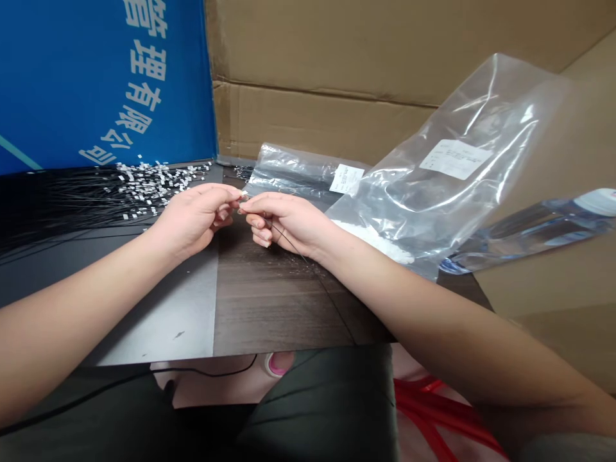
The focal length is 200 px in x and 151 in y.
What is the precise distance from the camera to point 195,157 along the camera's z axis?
39.8 cm

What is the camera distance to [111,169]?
0.281m

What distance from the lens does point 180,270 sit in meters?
0.244

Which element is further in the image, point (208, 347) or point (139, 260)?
point (208, 347)

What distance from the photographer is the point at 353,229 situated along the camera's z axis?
368 millimetres

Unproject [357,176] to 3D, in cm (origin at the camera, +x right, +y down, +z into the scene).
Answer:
(8.9, -13.7, 42.0)

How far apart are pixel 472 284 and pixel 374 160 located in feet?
1.058

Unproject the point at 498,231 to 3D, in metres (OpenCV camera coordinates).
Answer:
(0.227, 0.001, 0.314)

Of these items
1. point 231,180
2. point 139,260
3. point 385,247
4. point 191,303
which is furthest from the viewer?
point 231,180

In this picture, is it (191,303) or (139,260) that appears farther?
(191,303)

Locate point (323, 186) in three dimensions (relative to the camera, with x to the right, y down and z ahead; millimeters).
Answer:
(26, -112, 407)

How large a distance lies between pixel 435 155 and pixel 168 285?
0.435 metres

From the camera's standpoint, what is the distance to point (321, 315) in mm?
261

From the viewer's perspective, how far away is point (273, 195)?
26.6 centimetres

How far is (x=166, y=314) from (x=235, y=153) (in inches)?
15.43

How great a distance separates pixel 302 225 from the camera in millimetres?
229

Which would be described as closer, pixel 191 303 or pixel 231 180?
pixel 191 303

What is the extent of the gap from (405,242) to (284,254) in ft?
0.671

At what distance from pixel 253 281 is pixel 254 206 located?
0.132 metres

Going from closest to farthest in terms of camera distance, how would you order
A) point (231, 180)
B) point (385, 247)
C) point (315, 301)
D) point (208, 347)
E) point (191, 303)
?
point (208, 347) < point (191, 303) < point (315, 301) < point (385, 247) < point (231, 180)

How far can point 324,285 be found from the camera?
0.957 feet

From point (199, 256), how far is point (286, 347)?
0.181 metres

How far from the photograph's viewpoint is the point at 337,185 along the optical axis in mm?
406
